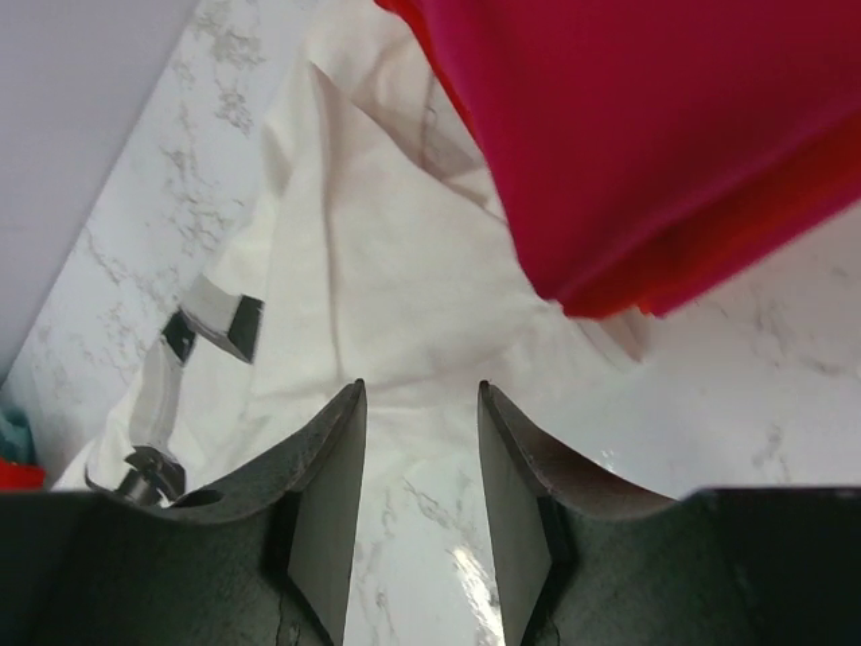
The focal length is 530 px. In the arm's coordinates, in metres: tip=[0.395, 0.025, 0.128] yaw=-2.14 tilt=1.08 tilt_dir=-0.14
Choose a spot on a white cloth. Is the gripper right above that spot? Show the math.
White cloth: pixel (381, 265)
Going straight down, the gripper lands at: (566, 383)
Offset right in the image ≈ -0.093 m
Offset up in the image ≈ 0.059 m
Image right, in the arm's axes = (cos(yaw), sin(yaw)) = (cos(-2.14), sin(-2.14)) = (-0.539, -0.842)
Image up, in the arm's axes = (-sin(yaw), cos(yaw)) = (0.842, -0.539)
Move = offset right × image right + offset up × image up = -0.093 × (-0.539, -0.842) + 0.059 × (0.842, -0.539) = (0.100, 0.047) m
New position = tip + move = (0.395, 0.025) + (0.100, 0.047) = (0.495, 0.072) m
Distance to move = √(0.100² + 0.047²) = 0.110 m
Lined up (within 0.02 m)? 0.110 ≥ 0.02, so no
